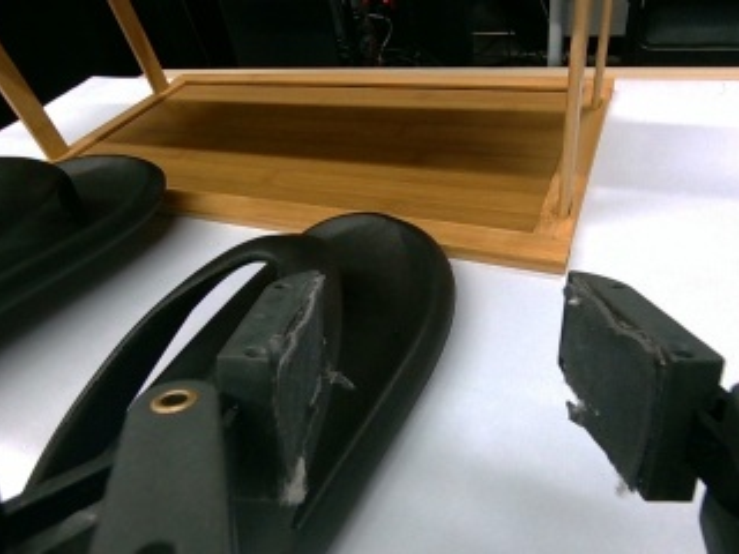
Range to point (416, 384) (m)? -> Its depth is about 0.209 m.
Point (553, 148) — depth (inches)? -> 13.2 in, roughly.
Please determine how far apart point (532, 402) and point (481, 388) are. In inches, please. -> approx 0.9 in
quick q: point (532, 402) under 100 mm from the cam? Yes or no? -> no
